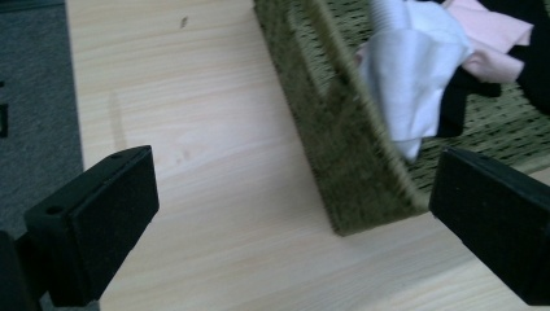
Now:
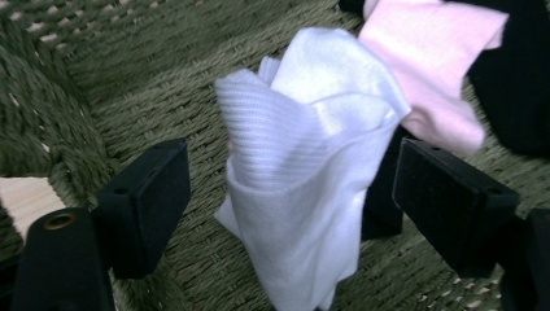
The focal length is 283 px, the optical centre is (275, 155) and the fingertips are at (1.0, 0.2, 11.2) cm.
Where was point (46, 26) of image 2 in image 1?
out of view
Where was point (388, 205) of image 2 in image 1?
[456, 113]
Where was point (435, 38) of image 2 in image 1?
[486, 28]
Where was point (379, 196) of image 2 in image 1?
[449, 107]
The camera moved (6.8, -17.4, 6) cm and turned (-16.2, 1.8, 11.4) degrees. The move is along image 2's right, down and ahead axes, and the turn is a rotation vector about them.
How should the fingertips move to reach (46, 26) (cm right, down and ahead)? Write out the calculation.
In image 1: out of view, so can't triangulate
Depth ≈ 15.2 cm
Right of the camera ≈ -12.5 cm
Down from the camera ≈ -7.0 cm
From the fingertips = (right, down, depth) − fingertips = (-12.5, -7.0, 15.2) − (1.0, 0.2, 11.2) = (-13.5, -7.2, 4.0) cm
Would the fingertips close on that exact spot? no
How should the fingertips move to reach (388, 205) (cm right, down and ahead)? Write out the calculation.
In image 1: (456, 113)
Lens distortion: small
Without the rotation = (456, 113) rotated by (16.2, -1.8, -11.4) degrees = (441, -11)
Disparity in y = -11 − 205 = -216 px
Pixels from centre = -11 − 155 = -166 px
Depth = (focal length × move down − pixels from centre × move ahead) ÷ disparity = (283 × (-17.4) − (-166) × 6) ÷ (-216) = (-4924.2 − (-996)) ÷ (-216) = -3928.2 ÷ (-216) = 18.2 cm
Right of the camera = (x − centre x) × depth ÷ focal length = (388 − 275) × 18.2 ÷ 283 = 7.3 cm
Down from the camera = (y − centre y) × depth ÷ focal length = (205 − 155) × 18.2 ÷ 283 = 3.2 cm
From the fingertips = (right, down, depth) − fingertips = (7.3, 3.2, 18.2) − (1.0, 0.2, 11.2) = (6.3, 3.0, 7.0) cm
Would the fingertips close on that exact spot? no
